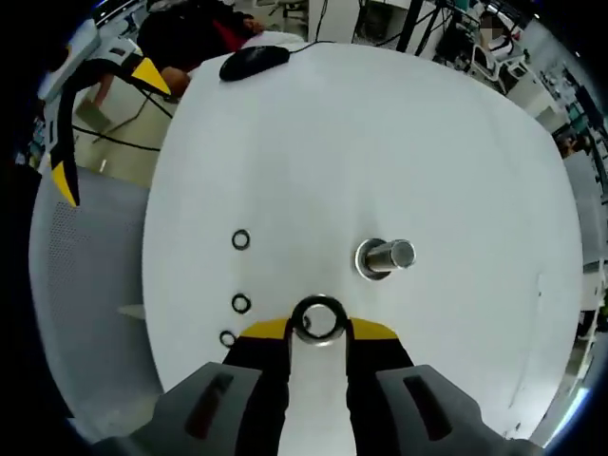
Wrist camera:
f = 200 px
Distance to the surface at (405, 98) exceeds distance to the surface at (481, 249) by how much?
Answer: 3.9 cm
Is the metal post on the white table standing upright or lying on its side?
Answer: Standing upright.
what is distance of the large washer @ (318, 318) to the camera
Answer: 16.5 cm
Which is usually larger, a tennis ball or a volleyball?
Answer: A volleyball.
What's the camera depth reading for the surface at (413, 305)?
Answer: 16.6 cm
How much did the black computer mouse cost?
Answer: I can't tell its price from the photo.
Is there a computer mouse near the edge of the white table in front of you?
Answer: Yes, a black one.
